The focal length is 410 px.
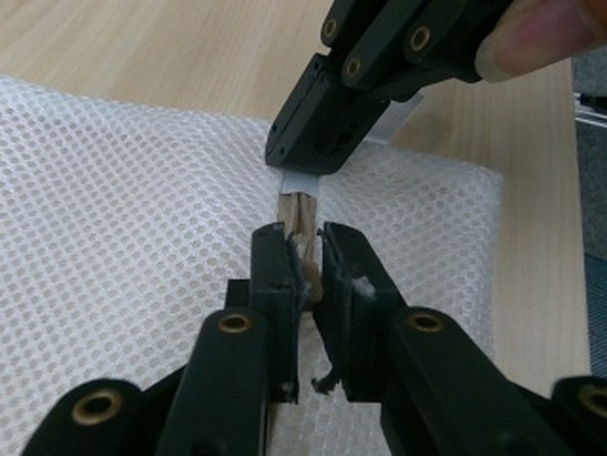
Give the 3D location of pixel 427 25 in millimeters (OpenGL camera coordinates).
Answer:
(26, 43, -90)

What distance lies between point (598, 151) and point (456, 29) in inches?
48.71

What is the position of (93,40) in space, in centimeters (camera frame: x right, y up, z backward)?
(-9.4, 8.4, -17.7)

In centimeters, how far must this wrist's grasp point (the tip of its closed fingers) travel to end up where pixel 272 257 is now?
3.0

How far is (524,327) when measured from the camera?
141 mm

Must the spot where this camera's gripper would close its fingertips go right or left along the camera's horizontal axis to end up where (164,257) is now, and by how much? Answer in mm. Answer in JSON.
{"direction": "left", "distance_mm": 47}

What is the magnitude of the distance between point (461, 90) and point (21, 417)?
0.664ft

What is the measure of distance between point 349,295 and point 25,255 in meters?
0.112

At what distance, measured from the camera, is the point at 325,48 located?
0.631ft

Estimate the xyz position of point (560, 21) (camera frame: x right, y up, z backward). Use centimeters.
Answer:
(4.8, 3.9, -8.0)

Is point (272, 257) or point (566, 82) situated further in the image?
point (566, 82)

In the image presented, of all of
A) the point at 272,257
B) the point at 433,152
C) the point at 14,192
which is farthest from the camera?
the point at 433,152

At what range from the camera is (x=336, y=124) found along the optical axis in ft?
0.414

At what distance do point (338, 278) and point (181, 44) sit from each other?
14.9 centimetres

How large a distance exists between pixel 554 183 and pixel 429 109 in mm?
57

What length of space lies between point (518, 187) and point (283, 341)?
132 millimetres

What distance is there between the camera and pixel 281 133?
137 millimetres

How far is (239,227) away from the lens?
13.8 centimetres

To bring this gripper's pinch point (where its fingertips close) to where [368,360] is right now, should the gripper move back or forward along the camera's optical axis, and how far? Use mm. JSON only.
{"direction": "back", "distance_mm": 37}

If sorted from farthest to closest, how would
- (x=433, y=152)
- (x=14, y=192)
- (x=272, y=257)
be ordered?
1. (x=433, y=152)
2. (x=14, y=192)
3. (x=272, y=257)

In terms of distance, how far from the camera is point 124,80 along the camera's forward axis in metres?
0.169

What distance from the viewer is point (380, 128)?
0.511 feet

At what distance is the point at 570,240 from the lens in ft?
0.522

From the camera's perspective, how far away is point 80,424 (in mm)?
52

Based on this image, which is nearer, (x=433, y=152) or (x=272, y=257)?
(x=272, y=257)

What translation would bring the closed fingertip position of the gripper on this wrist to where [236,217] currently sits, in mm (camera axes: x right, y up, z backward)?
(-24, 11, -26)
